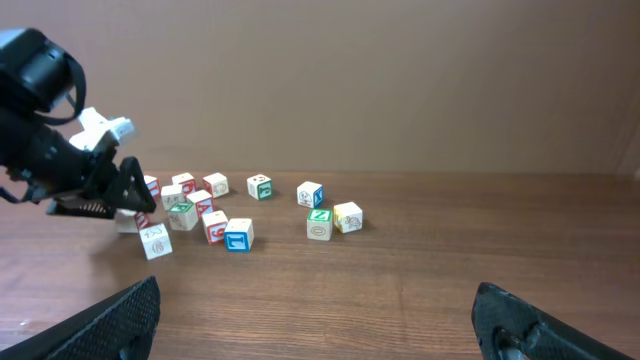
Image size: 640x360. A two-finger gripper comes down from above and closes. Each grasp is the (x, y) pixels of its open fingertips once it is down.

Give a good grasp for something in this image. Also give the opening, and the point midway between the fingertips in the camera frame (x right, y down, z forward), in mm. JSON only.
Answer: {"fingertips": [[303, 230], [338, 232]], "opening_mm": 48, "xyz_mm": [5, 71, 441]}

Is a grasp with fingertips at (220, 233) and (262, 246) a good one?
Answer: No

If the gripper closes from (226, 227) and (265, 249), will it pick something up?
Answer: No

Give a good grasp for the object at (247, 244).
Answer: [[217, 252], [258, 227]]

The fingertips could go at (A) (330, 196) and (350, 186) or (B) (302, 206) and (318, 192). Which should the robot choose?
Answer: B

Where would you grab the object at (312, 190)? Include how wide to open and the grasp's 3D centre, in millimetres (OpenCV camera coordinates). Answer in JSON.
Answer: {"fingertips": [[290, 194], [331, 202]], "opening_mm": 72, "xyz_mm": [-10, 31, 527]}

